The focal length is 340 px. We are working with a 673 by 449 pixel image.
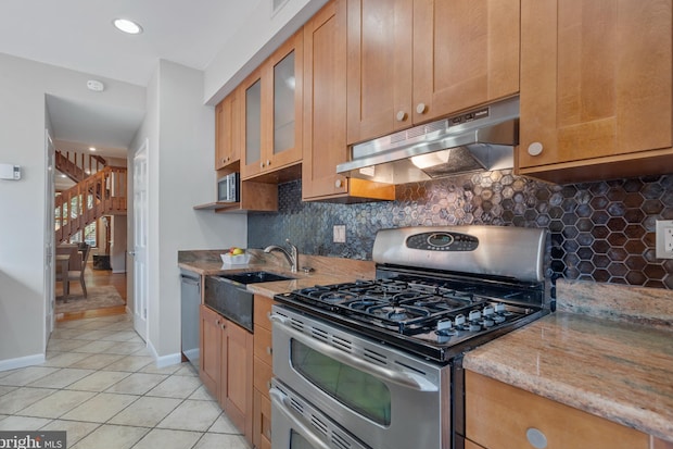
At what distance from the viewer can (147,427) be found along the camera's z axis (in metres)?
2.03

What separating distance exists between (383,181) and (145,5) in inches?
79.8

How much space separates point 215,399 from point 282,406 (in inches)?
47.7

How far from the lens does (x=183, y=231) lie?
10.1 ft

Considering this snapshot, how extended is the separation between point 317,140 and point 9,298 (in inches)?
123

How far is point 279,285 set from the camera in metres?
1.80

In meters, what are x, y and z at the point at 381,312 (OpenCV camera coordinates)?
(0.15, 0.29, 1.12)

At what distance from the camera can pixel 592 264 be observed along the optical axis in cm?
114

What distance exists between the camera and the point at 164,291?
2923 millimetres

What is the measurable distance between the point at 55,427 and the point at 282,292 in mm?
1756

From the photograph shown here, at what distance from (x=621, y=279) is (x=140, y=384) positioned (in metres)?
3.03

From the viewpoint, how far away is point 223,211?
317 centimetres

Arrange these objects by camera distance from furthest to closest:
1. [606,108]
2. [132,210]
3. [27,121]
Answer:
1. [132,210]
2. [27,121]
3. [606,108]

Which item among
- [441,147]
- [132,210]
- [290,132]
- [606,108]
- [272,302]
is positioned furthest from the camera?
[132,210]

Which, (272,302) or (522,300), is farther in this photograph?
(272,302)

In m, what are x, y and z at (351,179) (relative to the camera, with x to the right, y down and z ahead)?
(0.07, -0.22, 1.68)

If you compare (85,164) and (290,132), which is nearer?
(290,132)

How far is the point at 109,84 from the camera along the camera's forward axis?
3.32 metres

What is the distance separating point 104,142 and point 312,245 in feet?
13.0

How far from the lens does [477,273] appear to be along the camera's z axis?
1.35m

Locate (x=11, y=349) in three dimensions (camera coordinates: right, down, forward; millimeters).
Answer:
(-2808, 1077, 2933)

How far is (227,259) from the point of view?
9.60ft
